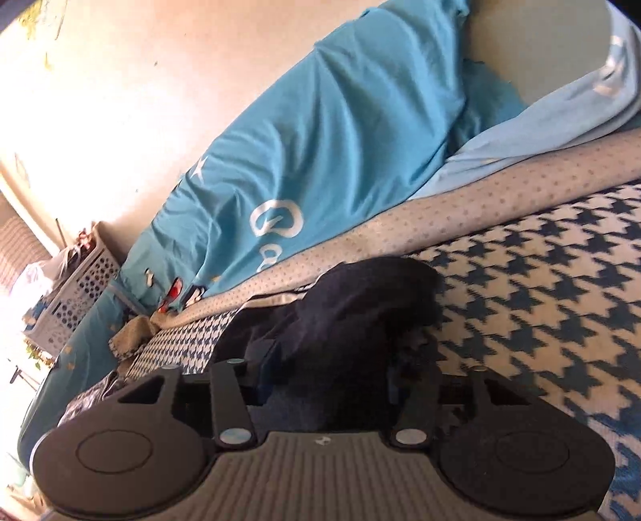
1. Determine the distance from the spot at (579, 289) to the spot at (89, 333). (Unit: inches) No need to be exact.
That's roughly 33 inches.
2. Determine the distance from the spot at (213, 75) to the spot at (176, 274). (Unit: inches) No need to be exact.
That's roughly 13 inches.
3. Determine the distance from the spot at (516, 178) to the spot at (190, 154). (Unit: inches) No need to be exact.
That's roughly 17 inches.
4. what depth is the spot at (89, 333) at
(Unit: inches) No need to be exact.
22 inches, roughly.
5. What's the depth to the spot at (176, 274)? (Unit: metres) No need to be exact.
The depth is 0.49 metres.
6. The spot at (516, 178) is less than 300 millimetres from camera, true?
yes
